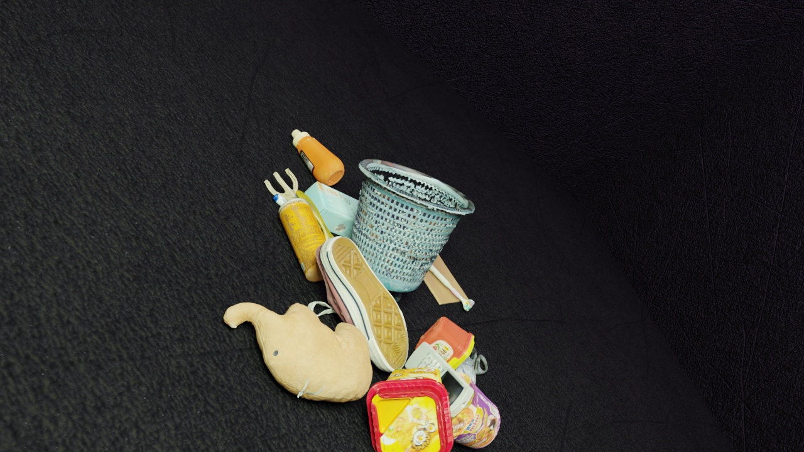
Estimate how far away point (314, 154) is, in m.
1.208
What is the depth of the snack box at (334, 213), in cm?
115.9
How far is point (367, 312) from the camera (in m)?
0.888
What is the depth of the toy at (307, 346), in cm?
79.2
